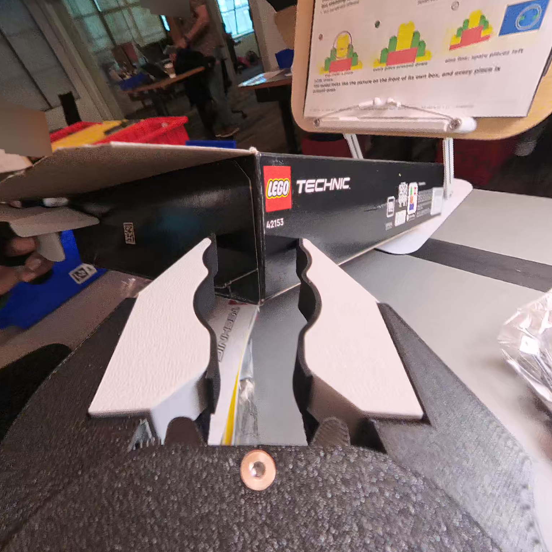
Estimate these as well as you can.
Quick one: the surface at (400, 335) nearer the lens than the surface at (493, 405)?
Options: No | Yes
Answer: Yes
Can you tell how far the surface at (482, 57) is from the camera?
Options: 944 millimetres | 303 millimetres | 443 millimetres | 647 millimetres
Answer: 303 millimetres
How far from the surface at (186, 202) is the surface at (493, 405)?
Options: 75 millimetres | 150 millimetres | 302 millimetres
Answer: 302 millimetres
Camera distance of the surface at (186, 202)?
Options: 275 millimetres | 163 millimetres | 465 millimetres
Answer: 163 millimetres
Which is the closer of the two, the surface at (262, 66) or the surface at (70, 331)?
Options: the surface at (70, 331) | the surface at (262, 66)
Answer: the surface at (70, 331)
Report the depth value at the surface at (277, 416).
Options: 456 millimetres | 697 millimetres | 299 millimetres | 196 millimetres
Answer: 299 millimetres
